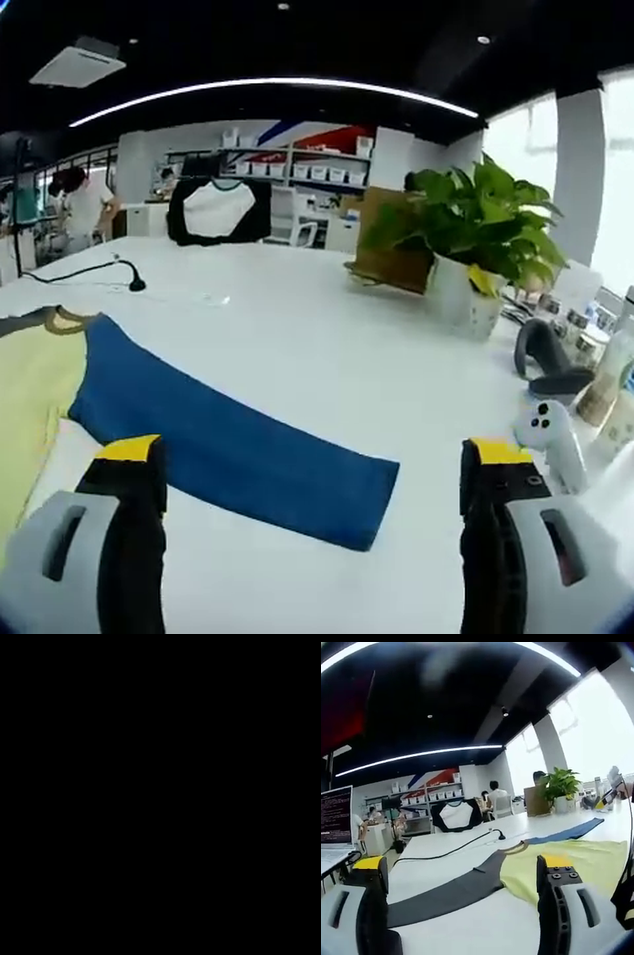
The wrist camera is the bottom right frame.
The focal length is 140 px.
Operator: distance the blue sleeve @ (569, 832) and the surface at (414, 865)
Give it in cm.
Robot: Approx. 69.2 centimetres.
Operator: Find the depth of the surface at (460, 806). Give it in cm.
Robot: Approx. 136.2 centimetres.
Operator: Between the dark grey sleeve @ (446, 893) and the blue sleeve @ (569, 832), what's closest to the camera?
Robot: The dark grey sleeve.
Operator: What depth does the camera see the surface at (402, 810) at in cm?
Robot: Approx. 476.2 centimetres.
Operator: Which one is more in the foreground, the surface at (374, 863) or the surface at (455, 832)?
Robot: The surface at (374, 863).
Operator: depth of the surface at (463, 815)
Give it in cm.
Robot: Approx. 131.1 centimetres.
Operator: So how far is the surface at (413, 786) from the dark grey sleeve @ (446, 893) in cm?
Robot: Approx. 544.7 centimetres.
